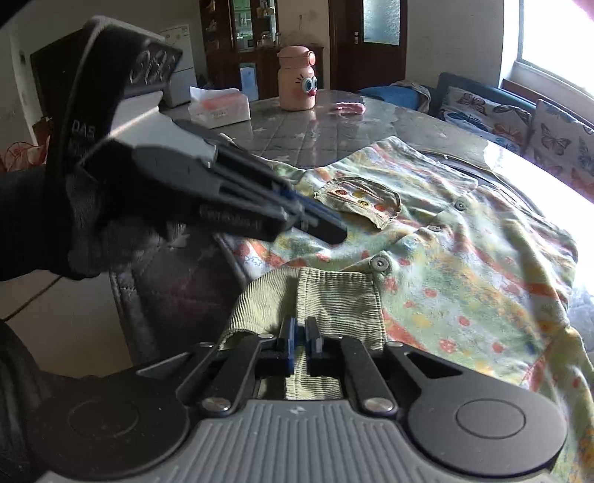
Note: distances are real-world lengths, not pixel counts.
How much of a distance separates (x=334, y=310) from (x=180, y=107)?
472.9 cm

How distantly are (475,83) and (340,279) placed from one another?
1.963 meters

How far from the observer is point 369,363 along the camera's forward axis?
0.247 feet

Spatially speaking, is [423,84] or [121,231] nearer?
[121,231]

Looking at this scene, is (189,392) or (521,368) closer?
(189,392)

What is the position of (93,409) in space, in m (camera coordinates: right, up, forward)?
(-0.046, -0.035, 0.043)

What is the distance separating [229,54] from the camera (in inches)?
138.66

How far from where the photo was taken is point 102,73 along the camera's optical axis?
0.261 ft

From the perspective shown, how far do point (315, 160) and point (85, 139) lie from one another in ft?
1.007

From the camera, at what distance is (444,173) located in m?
0.339

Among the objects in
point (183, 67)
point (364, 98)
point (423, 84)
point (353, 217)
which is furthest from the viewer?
point (183, 67)

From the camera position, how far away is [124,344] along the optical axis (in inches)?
6.95

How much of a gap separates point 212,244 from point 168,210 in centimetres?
13.7

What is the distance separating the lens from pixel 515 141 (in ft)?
3.776

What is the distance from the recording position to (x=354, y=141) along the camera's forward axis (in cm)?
41.4

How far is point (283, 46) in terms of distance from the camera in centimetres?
246.3

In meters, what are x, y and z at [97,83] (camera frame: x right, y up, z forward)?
(-0.092, 0.080, 0.082)

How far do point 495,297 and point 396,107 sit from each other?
587 millimetres

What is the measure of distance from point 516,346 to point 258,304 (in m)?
0.190

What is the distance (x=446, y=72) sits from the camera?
1.458 metres

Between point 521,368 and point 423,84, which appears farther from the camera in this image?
point 423,84

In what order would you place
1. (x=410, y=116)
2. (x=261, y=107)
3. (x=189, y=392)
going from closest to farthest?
(x=189, y=392) < (x=410, y=116) < (x=261, y=107)

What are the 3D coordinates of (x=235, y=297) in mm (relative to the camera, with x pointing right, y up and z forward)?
(-47, -30, 205)
